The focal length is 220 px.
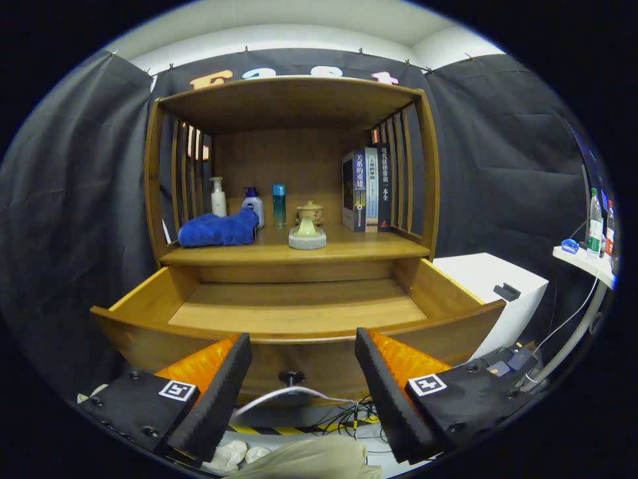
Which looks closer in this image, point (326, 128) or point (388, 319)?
point (388, 319)

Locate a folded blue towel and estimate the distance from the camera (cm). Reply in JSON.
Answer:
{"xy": [218, 229], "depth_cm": 42.7}

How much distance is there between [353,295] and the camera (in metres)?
0.472

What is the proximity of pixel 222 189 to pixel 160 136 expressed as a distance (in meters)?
0.362

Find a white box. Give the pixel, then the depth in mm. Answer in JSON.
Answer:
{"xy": [473, 271], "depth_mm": 637}

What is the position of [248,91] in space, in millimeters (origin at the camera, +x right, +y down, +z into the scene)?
(-142, -368, 342)

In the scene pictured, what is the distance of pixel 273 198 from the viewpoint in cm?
63.8

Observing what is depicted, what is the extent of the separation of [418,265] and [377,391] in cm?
38.2

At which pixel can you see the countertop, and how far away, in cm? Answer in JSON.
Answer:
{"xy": [349, 251], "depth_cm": 40.3}

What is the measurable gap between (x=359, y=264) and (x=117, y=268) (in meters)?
1.127

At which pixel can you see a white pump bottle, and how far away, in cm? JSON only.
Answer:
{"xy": [217, 197], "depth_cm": 60.5}

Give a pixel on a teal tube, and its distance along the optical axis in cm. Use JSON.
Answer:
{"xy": [279, 204], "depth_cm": 64.3}

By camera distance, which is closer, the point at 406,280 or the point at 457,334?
the point at 457,334

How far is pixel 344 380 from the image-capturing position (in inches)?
7.69

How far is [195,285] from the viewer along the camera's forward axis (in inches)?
18.35

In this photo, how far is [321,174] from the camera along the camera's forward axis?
70.5 cm

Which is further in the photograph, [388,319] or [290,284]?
[290,284]

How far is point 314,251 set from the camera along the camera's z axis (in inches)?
16.19

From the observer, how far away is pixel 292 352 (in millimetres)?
176

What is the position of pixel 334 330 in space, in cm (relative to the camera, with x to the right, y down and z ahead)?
(2.9, 17.9, 34.4)

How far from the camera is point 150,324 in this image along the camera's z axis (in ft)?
0.543

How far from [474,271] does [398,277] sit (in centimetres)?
39.2

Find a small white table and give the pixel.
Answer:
(591, 267)
